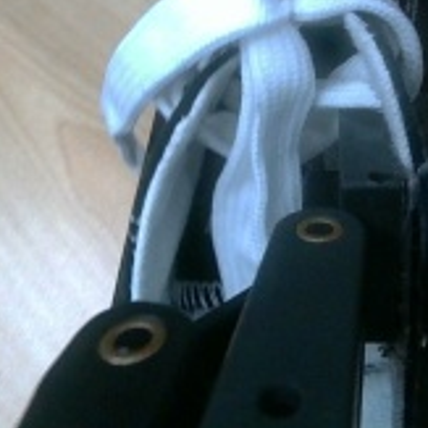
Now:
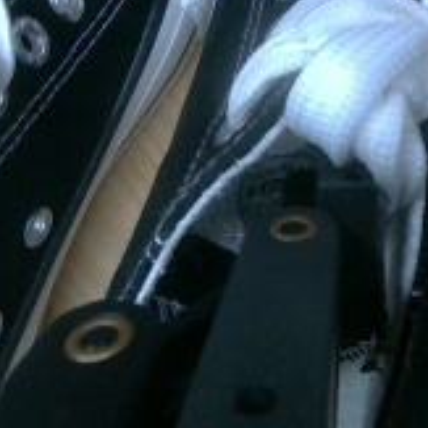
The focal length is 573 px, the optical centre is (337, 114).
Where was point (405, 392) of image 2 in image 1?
moved
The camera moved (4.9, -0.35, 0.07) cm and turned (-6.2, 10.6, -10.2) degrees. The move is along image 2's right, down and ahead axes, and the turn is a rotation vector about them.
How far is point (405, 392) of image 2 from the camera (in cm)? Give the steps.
Match in image 1: it moved, so can't triangulate
Depth by eye ≈ 8.7 cm
